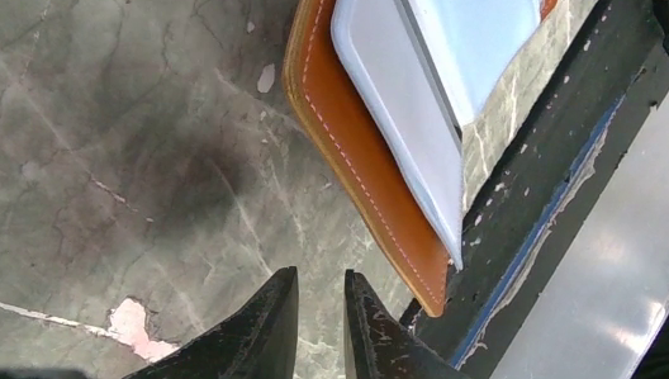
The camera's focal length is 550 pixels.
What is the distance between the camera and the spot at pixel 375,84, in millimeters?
About 125 millimeters

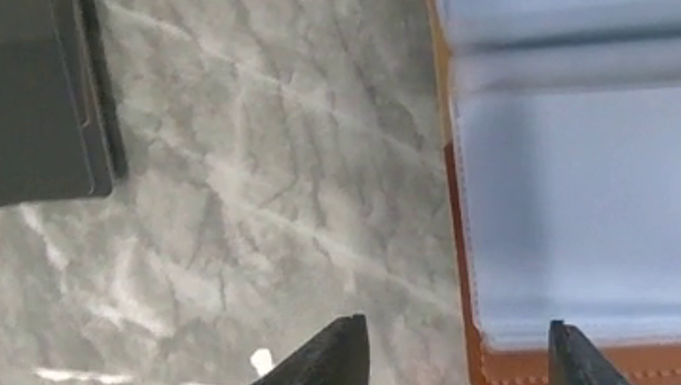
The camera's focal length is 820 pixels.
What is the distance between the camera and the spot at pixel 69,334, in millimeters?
About 219 millimeters

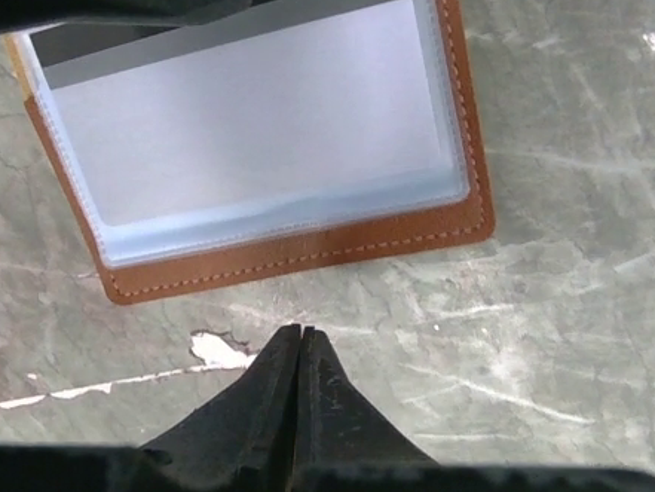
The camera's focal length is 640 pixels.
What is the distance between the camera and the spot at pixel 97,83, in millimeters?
About 152 millimeters

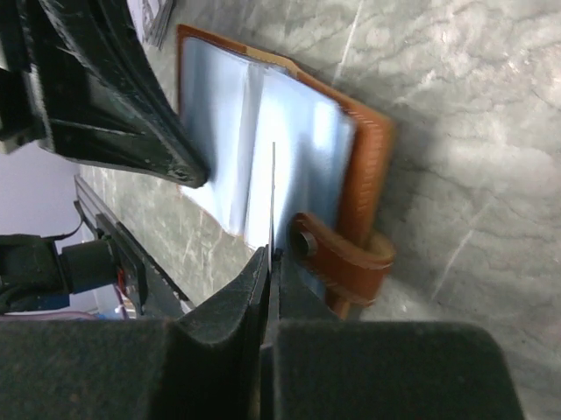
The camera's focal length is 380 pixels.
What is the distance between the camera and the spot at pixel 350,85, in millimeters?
About 145 millimeters

